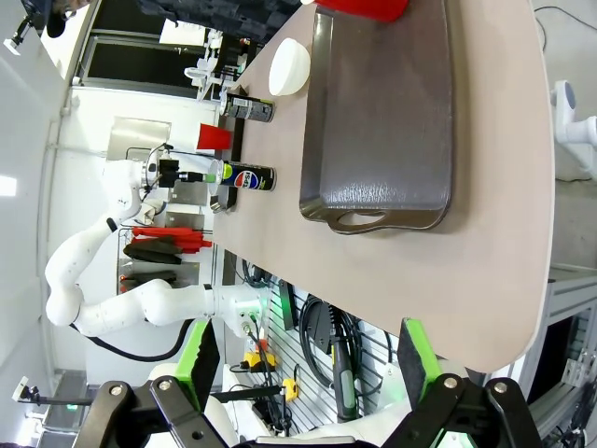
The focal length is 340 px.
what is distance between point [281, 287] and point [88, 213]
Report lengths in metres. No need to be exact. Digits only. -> 4.00
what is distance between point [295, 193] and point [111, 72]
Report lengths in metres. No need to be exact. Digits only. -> 4.73
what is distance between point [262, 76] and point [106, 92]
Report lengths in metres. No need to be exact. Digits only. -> 4.25
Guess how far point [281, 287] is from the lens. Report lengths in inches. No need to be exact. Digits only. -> 38
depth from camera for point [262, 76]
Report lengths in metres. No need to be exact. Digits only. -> 0.84
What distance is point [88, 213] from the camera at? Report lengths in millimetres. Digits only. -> 3834
